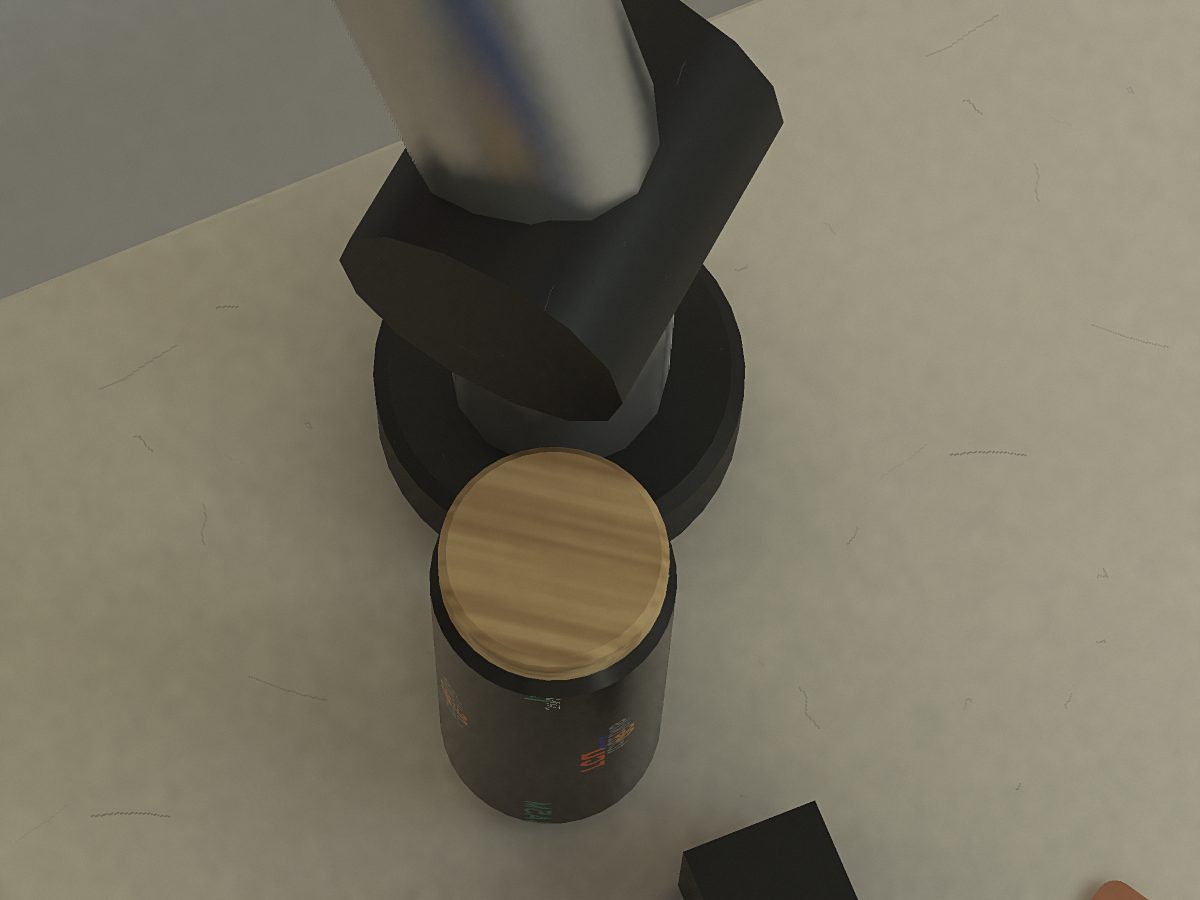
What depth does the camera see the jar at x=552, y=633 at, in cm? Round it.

93 cm

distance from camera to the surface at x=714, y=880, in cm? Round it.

102 cm

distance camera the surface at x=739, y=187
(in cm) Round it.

96 cm

